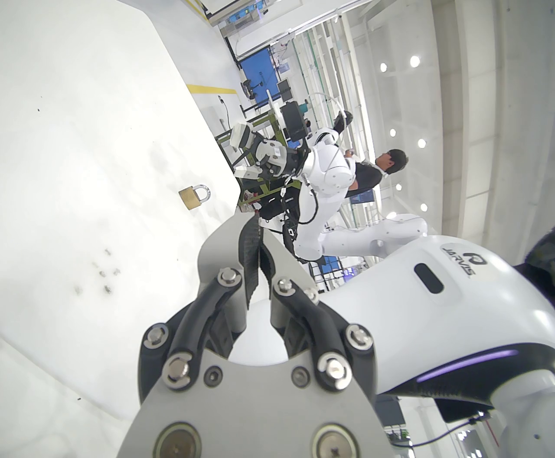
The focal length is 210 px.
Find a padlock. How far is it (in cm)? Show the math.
Location: (194, 197)
Opposite edges: (192, 186), (200, 205)
Size in pixels = √((200 - 192)² + (205 - 186)²) = 21 px
Physical size ≈ 4.4 cm
Depth = focal length · physical size / size in pixels = 210 · 4.4 / 21 = 44.0 cm
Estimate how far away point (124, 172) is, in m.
0.314
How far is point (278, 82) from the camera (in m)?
4.745
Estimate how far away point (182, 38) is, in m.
2.474
